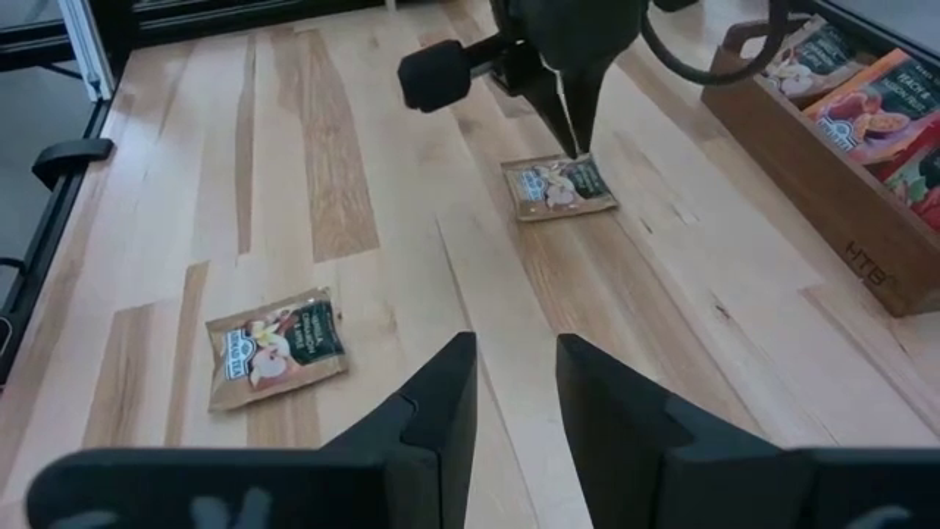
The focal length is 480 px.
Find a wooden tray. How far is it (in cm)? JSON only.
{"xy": [886, 243], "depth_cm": 27.4}
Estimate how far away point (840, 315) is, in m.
0.279
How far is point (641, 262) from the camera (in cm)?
31.2
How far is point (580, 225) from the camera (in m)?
0.335
